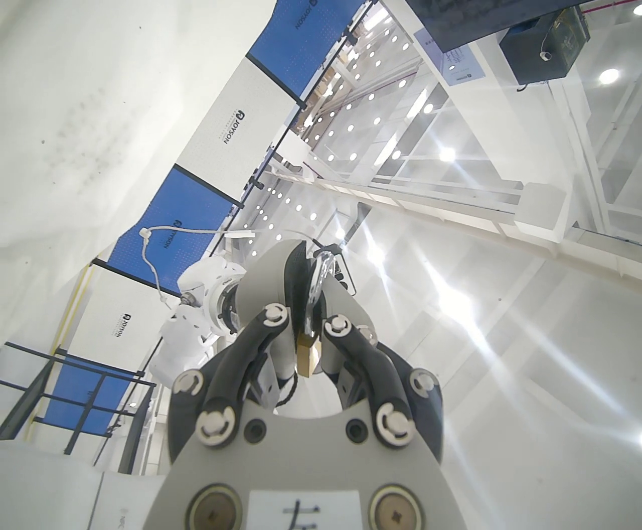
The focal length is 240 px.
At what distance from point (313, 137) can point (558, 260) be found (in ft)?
27.329

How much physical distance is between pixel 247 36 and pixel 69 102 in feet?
1.440

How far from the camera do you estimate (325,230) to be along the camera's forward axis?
9.357m

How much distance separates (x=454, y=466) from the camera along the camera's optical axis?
495.9cm

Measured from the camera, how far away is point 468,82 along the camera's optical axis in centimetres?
283.0

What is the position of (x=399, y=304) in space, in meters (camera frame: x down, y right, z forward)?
(1.188, 2.645, 7.212)

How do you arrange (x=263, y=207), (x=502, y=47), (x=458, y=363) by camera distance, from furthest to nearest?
1. (x=263, y=207)
2. (x=458, y=363)
3. (x=502, y=47)

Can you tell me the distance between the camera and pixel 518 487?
3915 millimetres

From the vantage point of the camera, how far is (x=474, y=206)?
226.78 inches

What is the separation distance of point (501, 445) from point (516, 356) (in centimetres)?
180.2

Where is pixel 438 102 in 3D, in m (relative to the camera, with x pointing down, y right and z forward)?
(-4.872, 3.782, 6.925)

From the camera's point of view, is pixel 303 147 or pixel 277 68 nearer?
pixel 277 68

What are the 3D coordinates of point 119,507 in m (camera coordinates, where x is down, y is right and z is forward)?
(0.354, -0.281, 0.309)

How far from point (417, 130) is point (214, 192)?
7101mm

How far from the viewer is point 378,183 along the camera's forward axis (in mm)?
7976

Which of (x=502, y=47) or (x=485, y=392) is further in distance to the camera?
(x=485, y=392)

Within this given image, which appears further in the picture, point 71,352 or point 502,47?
point 71,352

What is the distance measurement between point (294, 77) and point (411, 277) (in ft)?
19.777

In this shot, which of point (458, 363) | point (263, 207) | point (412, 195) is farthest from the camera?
point (263, 207)

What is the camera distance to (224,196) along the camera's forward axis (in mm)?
2964

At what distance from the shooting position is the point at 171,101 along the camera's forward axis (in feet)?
0.916

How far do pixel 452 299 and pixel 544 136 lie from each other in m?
4.237

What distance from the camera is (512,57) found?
7.844 feet
